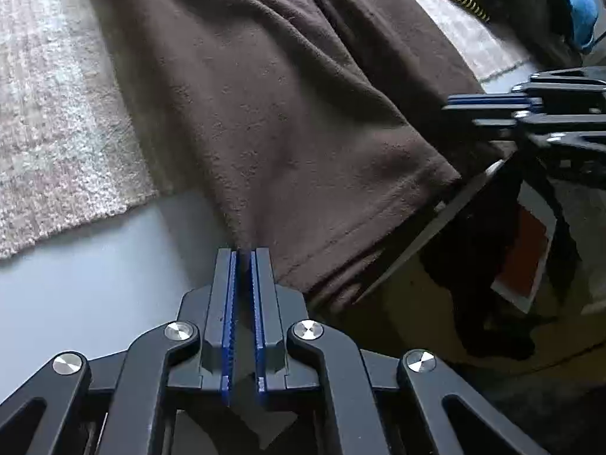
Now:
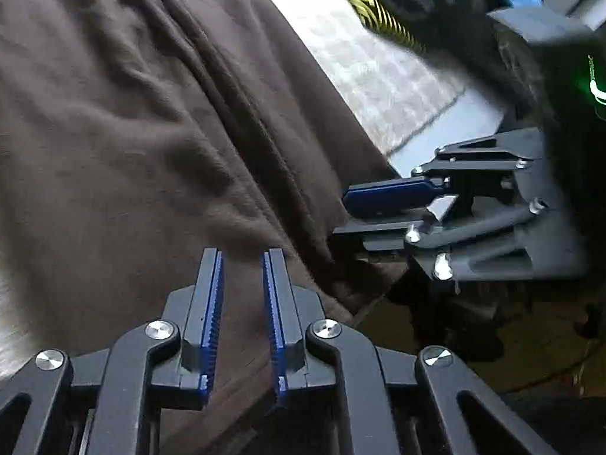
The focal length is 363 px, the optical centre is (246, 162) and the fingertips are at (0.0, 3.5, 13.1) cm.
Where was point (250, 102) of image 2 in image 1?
[359, 3]
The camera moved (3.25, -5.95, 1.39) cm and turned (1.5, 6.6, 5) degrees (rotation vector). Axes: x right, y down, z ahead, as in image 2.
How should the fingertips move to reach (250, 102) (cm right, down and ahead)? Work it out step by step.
In image 1: (359, 3)
Lens distortion: too large to triangulate
Depth ≈ 19.9 cm
Right of the camera = (x - centre x) · depth / focal length = (250 - 246) · 19.9 / 363 = 0.2 cm
Down from the camera = (y - centre y) · depth / focal length = (102 - 162) · 19.9 / 363 = -3.3 cm
From the fingertips = (right, down, depth) - fingertips = (0.2, -3.3, 19.9) - (0.0, 3.5, 13.1) = (0.2, -6.8, 6.8) cm
If I closed now, would that point be between the fingertips? no
